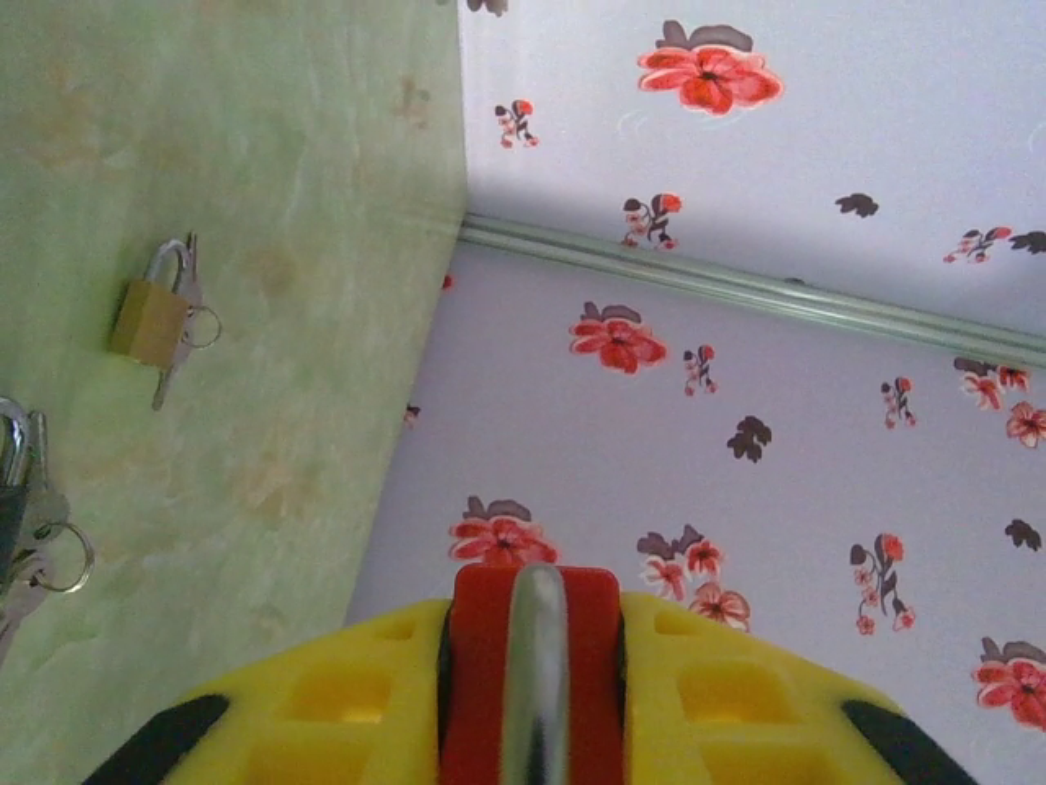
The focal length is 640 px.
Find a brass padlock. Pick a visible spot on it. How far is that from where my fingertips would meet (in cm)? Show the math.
Where the fingertips would meet: at (530, 593), depth ≈ 9.5 cm
Brass padlock: at (151, 322), depth ≈ 20.2 cm
Ahead = object depth − fingertip depth = 20.2 − 9.5 = 10.7 cm
Right of the fingertips ≈ -11.9 cm
Down from the fingertips ≈ -5.2 cm
Total distance = √(ahead² + right² + down²) = √(10.7² + (-11.9)² + (-5.2)²) = 16.8 cm
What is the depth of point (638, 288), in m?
0.800
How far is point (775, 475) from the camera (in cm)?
73.9
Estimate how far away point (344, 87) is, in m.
0.332
